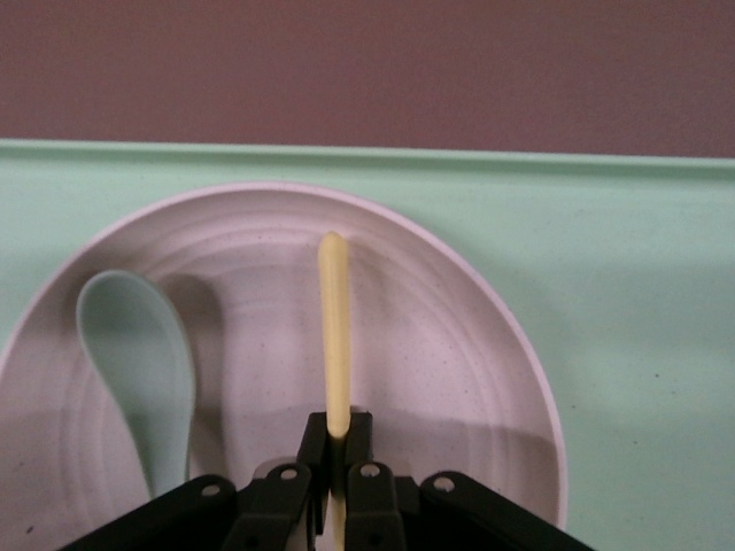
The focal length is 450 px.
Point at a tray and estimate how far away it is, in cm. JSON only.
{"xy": [605, 251], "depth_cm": 16.3}
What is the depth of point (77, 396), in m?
0.162
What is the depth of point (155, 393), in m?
0.157
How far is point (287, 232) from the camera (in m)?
0.164
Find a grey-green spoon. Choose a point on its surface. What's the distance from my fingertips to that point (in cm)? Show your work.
Where the fingertips would meet: pixel (340, 439), depth ~ 16.4 cm
Grey-green spoon: pixel (129, 324), depth ~ 15.4 cm
Ahead = object depth - fingertip depth = 15.4 - 16.4 = -1.0 cm
Right of the fingertips ~ -7.3 cm
Down from the fingertips ~ -4.3 cm
Distance = sqrt(ahead**2 + right**2 + down**2) = sqrt((-1.0)**2 + (-7.3)**2 + (-4.3)**2) = 8.5 cm
